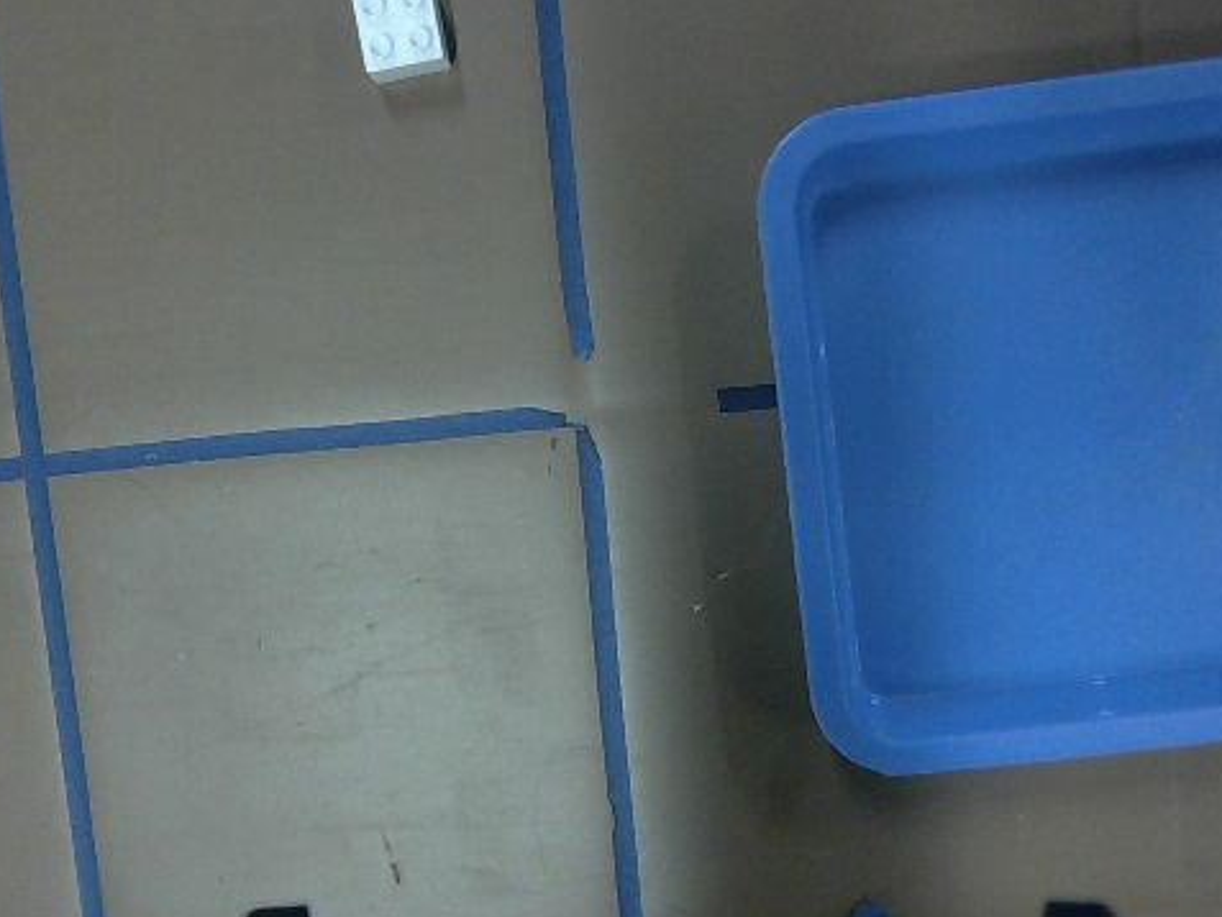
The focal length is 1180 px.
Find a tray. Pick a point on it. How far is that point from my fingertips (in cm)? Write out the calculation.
Where the fingertips would meet: at (682, 916), depth ≈ 16.0 cm
Tray: at (1087, 313), depth ≈ 49.2 cm
Ahead = object depth − fingertip depth = 49.2 − 16.0 = 33.2 cm
Right of the fingertips ≈ 19.2 cm
Down from the fingertips ≈ -12.9 cm
Total distance = √(ahead² + right² + down²) = √(33.2² + 19.2² + (-12.9)²) = 40.5 cm
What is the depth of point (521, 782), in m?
0.524
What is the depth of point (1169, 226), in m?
0.487
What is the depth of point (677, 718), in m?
0.518
